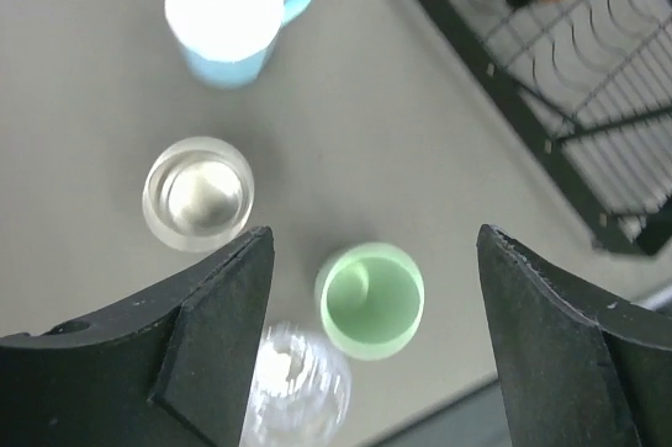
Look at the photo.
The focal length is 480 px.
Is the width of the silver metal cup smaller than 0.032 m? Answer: No
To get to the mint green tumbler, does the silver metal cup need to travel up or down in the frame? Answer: Down
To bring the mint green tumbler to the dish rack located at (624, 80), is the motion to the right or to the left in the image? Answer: Right
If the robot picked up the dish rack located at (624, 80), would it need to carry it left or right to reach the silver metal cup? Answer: Left
